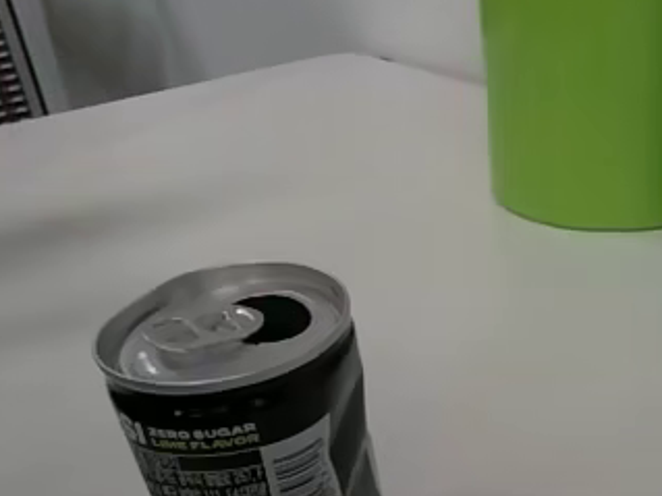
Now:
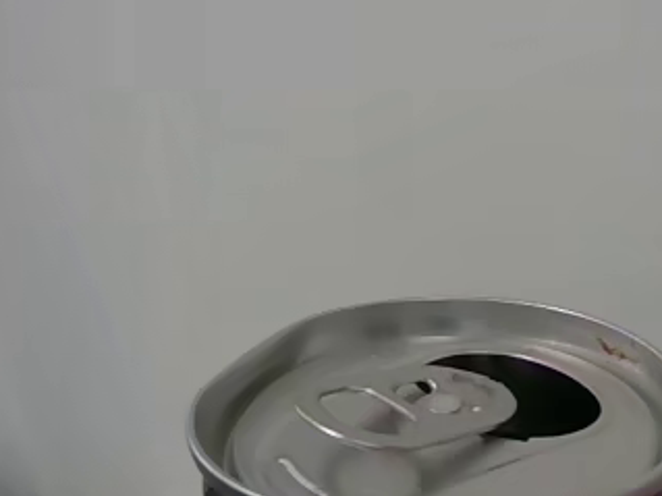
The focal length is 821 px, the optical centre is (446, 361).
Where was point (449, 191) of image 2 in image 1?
out of view
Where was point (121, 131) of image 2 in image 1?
out of view
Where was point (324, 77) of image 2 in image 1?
out of view
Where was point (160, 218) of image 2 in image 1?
out of view
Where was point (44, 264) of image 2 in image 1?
out of view
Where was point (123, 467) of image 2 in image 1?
out of view
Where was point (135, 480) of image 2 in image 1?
out of view
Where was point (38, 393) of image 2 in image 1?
out of view
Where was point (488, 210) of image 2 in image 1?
out of view
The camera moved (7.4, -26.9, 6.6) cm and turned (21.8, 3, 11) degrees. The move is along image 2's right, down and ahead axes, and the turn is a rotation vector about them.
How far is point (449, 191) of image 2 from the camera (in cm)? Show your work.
In image 1: out of view, so can't triangulate
Depth ~ 39.3 cm
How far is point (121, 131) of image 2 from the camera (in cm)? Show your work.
In image 1: out of view, so can't triangulate
Depth ~ 65.6 cm
